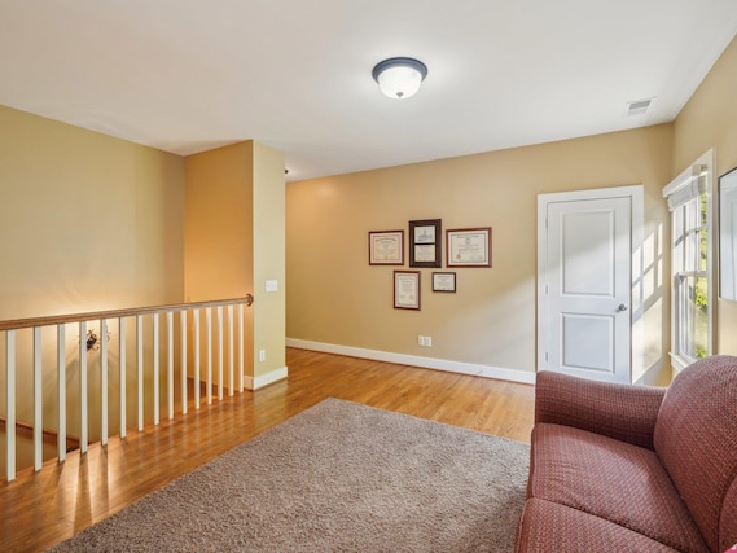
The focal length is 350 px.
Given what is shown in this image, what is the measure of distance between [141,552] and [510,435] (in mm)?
2296

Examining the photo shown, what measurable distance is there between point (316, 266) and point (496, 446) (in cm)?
347

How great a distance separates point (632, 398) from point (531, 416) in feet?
4.72

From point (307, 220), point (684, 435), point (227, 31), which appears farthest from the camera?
point (307, 220)

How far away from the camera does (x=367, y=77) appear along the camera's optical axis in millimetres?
2374

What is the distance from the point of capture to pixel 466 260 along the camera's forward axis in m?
4.03

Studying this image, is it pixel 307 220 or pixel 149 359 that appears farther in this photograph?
pixel 307 220

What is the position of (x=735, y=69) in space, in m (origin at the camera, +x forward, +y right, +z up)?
(1.88, 2.02, 1.14)

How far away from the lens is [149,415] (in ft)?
12.1

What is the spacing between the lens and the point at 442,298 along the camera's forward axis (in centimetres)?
421

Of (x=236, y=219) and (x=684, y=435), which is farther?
(x=236, y=219)

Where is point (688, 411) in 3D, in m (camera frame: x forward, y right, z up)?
(1.25, 1.17, -0.49)

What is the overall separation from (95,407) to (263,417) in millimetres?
1889

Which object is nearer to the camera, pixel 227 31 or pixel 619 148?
pixel 227 31

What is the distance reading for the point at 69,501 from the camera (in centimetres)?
191

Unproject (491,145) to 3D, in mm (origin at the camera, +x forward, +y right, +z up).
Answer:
(3707, 1313, 1393)

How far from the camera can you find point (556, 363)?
354 centimetres

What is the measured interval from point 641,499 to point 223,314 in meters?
3.33

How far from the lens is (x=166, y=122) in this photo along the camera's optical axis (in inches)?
125

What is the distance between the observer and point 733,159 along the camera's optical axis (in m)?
1.90

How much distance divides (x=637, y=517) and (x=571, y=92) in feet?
8.74

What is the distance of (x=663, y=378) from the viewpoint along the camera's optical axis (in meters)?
3.14

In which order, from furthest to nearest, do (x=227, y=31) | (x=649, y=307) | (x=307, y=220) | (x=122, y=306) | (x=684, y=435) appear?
(x=307, y=220) → (x=122, y=306) → (x=649, y=307) → (x=227, y=31) → (x=684, y=435)
